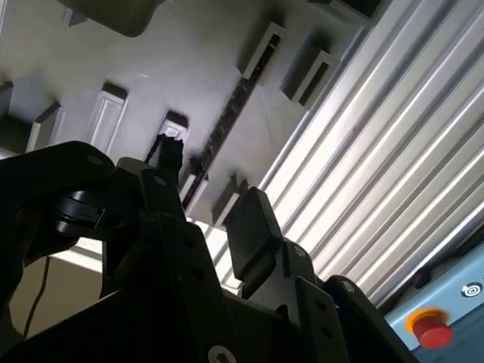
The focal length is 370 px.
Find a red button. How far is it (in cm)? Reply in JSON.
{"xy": [433, 333], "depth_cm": 32.5}
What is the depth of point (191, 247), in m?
0.087
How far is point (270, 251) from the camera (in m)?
0.122
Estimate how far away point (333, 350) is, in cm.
7.8
